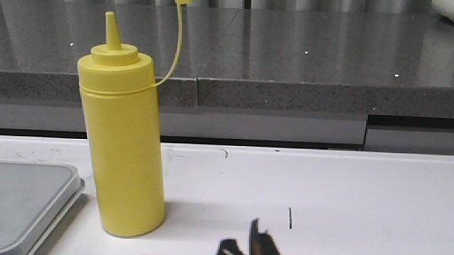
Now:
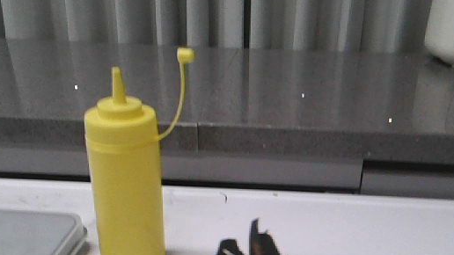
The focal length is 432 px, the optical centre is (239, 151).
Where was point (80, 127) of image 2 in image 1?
[75, 82]
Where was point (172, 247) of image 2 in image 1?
[171, 199]
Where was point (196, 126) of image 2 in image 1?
[196, 80]
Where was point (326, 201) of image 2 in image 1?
[329, 158]
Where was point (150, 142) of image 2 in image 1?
[146, 88]
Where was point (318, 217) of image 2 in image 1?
[321, 173]
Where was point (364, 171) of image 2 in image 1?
[368, 127]
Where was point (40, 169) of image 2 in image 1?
[37, 126]
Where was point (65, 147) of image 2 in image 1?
[61, 102]
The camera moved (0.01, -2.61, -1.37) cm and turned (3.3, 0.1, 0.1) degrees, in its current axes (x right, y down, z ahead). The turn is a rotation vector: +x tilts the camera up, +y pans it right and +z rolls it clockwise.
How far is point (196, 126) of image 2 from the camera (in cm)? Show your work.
In image 1: (196, 80)
Lens distortion: small
Corrected for the turn = (196, 80) rotated by (-3.3, -0.1, -0.1) degrees = (195, 105)
Shift in y = 105 − 126 = -21 px
Pixels from centre = 105 − 151 = -46 px
Depth = (focal length × move down − pixels from centre × move ahead) / shift = (432 × (-2.61) − (-46) × (-1.37)) / (-21) = (-1127.52 − 63.02) / (-21) = -1190.54 / (-21) = 56.7 cm
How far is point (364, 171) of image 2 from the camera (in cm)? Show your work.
In image 1: (368, 127)
Lens distortion: small
Corrected for the turn = (368, 127) rotated by (-3.3, -0.1, -0.1) degrees = (367, 152)
Shift in y = 152 − 171 = -19 px
Pixels from centre = 152 − 151 = 1 px
Depth = (focal length × move down − pixels from centre × move ahead) / shift = (432 × (-2.61) − 1 × (-1.37)) / (-19) = (-1127.52 − (-1.37)) / (-19) = -1126.15 / (-19) = 59.3 cm
